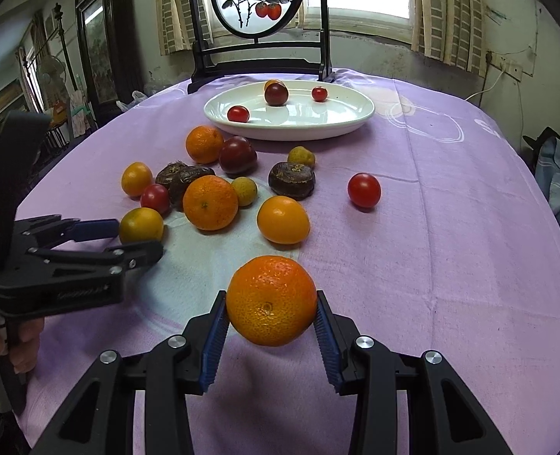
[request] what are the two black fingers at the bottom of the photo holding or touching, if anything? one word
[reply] orange
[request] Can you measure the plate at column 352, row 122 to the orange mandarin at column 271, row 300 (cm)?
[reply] 23.0cm
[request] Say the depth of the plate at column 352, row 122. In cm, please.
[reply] I'd estimate 24.5cm.
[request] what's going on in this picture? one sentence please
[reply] black gripper fingers are around an orange fruit on a cloth-covered table, with more small round fruits and a white dish behind it.
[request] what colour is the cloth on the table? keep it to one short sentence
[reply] the cloth is light purple.
